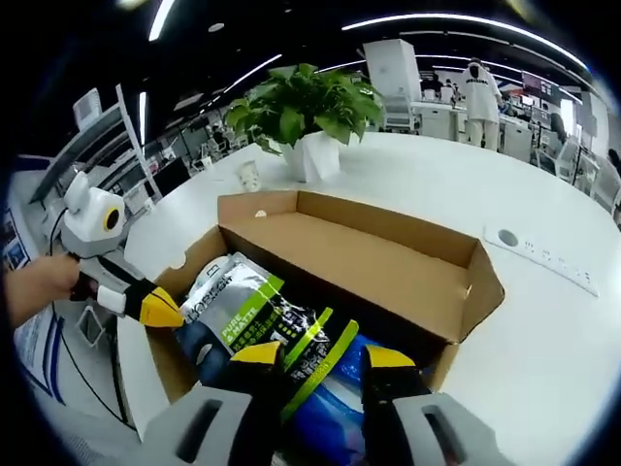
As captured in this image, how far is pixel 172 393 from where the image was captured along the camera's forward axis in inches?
3.84

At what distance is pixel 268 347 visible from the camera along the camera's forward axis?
9.9 centimetres

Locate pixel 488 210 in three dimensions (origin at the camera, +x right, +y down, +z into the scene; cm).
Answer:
(31.8, -7.6, 28.6)

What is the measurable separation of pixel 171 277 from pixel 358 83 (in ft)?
1.719

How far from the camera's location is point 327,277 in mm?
149

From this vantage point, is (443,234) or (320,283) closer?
(320,283)

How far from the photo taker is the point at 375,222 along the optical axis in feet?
0.896

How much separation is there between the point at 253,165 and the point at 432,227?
1.615ft

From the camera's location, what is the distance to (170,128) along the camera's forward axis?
4162 millimetres

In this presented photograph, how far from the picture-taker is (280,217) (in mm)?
311

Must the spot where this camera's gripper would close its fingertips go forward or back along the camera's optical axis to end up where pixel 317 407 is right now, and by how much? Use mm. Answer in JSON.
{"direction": "back", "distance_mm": 26}

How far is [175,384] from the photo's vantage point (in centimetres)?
11.2

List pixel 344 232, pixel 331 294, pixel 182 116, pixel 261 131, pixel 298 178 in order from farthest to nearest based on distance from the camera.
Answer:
1. pixel 182 116
2. pixel 298 178
3. pixel 261 131
4. pixel 344 232
5. pixel 331 294

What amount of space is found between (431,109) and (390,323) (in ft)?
10.072

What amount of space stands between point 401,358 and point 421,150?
2.215 ft

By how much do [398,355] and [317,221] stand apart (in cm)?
24.9

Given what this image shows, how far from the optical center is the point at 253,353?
0.301ft

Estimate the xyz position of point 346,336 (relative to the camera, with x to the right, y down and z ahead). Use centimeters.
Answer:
(1.8, 5.9, 13.1)

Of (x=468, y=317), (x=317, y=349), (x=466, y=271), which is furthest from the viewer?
(x=466, y=271)

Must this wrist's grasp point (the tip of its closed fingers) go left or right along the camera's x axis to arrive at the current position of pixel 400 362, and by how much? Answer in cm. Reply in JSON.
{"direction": "right", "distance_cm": 2.4}

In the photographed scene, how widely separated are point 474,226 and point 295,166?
0.429m

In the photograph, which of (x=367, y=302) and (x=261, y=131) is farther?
(x=261, y=131)

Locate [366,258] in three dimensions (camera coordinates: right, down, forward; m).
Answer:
(0.044, 0.008, 0.194)

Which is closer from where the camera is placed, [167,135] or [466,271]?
[466,271]

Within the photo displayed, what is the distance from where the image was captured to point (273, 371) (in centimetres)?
7.9

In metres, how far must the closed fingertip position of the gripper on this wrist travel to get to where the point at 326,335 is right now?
0.011

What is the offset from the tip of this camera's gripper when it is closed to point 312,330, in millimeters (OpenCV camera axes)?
(-17, 2, 11)
